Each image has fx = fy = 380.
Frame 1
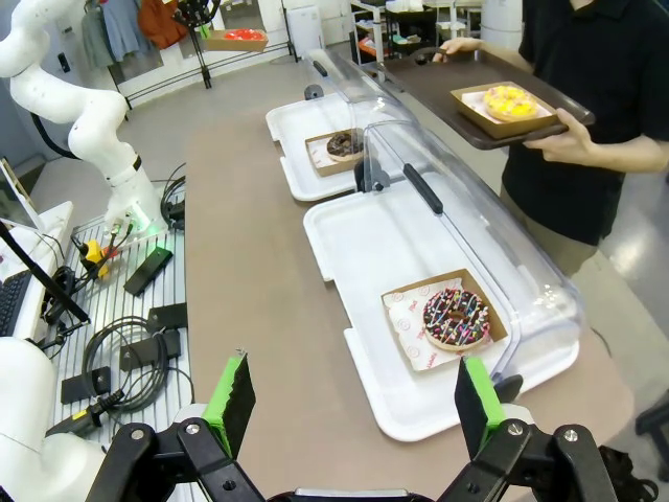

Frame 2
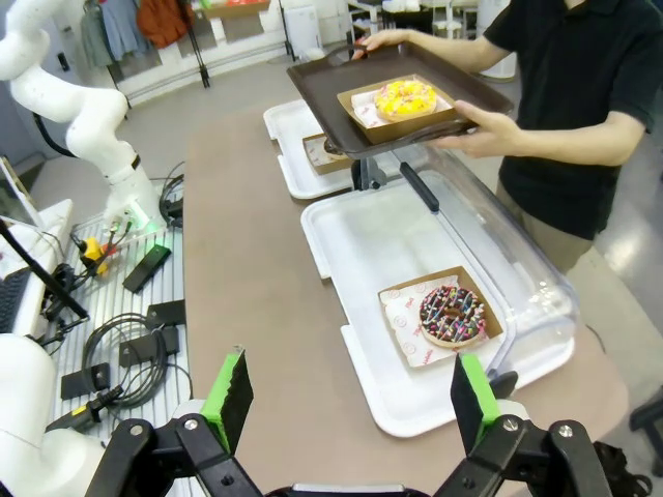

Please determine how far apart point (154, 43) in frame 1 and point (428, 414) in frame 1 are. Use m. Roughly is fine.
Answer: 4.0 m
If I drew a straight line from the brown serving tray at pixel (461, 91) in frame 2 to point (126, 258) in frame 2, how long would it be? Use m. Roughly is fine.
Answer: 0.9 m
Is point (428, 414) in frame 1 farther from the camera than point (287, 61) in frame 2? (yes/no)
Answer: No
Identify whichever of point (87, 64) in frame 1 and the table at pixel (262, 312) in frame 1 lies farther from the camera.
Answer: Point (87, 64) in frame 1
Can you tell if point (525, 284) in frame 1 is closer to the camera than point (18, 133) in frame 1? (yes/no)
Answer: Yes
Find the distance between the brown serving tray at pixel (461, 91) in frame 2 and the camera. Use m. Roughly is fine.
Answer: 0.6 m
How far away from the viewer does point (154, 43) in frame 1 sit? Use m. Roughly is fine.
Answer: 3.1 m
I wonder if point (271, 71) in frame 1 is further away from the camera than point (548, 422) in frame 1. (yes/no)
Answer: Yes
